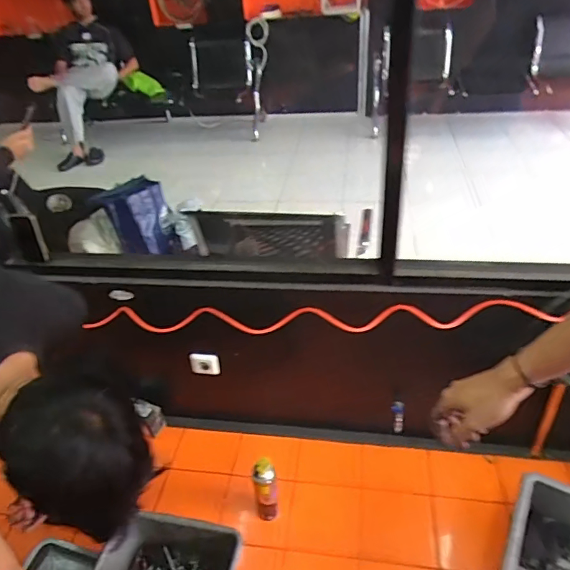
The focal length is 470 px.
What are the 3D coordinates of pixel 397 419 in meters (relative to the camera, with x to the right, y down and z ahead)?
(0.326, 0.389, 1.373)

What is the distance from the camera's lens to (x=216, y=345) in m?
1.375

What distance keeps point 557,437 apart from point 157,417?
1205mm

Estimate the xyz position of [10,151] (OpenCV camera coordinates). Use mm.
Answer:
(-957, -465, 1649)

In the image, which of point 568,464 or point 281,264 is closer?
point 281,264

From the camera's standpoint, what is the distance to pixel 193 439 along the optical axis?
1509 millimetres

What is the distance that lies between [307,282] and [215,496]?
679 mm

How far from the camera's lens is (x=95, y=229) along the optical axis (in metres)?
1.647

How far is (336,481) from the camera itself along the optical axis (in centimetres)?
139.7

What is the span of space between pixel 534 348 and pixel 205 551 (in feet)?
3.435

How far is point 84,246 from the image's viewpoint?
1.618 metres

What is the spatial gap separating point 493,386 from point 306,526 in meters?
0.928

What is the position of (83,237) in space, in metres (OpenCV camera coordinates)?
(-0.693, -0.163, 1.624)

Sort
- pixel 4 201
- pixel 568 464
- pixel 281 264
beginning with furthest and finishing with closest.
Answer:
pixel 4 201
pixel 568 464
pixel 281 264

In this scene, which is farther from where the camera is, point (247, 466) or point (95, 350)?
point (247, 466)

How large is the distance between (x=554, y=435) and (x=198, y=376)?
3.480 ft

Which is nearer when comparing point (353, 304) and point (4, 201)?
point (353, 304)

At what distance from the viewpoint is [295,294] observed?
1.218 m

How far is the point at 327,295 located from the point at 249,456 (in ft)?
1.983

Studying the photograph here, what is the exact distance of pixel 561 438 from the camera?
1.363 meters

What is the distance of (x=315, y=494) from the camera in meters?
1.371

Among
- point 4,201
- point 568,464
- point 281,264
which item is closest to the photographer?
point 281,264

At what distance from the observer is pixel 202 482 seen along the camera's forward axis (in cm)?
138.7
